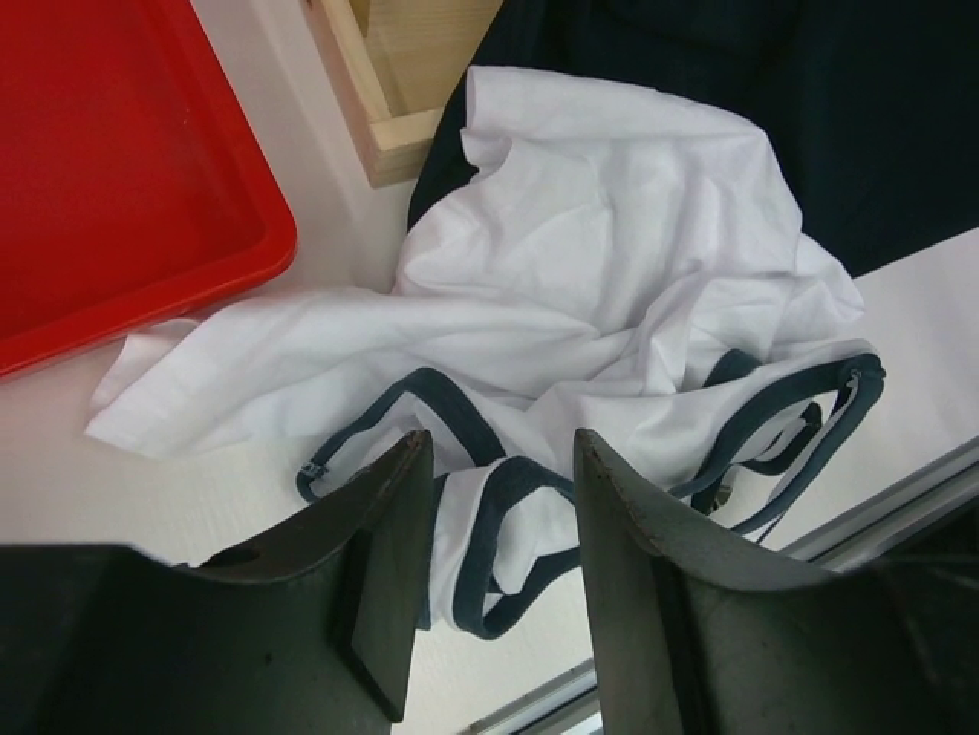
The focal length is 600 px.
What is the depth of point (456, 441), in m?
0.279
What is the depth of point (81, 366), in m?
0.306
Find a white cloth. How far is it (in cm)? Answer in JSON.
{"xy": [623, 245], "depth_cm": 32.5}
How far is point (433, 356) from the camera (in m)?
0.312
